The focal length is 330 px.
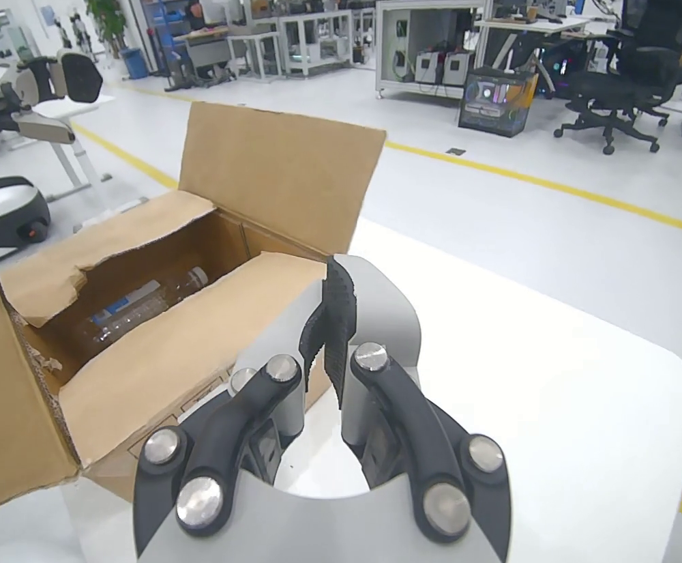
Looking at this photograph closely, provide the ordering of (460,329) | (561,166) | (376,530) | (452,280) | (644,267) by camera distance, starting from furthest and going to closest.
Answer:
(561,166), (644,267), (452,280), (460,329), (376,530)

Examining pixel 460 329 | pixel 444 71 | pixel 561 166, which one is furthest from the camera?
pixel 444 71

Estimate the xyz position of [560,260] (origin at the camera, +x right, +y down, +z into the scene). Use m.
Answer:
(0.981, -0.090, 1.471)

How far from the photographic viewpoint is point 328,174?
12.06 inches

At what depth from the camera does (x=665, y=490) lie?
28.3 centimetres

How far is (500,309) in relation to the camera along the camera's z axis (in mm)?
457

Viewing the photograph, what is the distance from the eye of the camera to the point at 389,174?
2177mm

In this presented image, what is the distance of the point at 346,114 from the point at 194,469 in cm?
348.2

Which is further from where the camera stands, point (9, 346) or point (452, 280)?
point (452, 280)

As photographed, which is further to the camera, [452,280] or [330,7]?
[330,7]

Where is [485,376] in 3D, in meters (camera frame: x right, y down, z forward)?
(0.167, 0.113, 0.383)

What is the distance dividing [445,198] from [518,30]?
176.2 centimetres

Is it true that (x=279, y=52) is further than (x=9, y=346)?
Yes

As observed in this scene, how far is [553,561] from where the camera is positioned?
254mm

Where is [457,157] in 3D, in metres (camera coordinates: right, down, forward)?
(0.793, -0.851, 2.292)

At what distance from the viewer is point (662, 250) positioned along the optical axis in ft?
4.85

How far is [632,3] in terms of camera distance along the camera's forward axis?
2.26m

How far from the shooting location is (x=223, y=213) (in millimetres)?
397

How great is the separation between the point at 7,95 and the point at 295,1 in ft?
17.12

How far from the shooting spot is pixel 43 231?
5.673 ft

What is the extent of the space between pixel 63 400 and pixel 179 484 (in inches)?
9.19

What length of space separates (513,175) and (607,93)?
3.404 feet

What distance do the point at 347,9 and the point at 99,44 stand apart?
13.100 feet
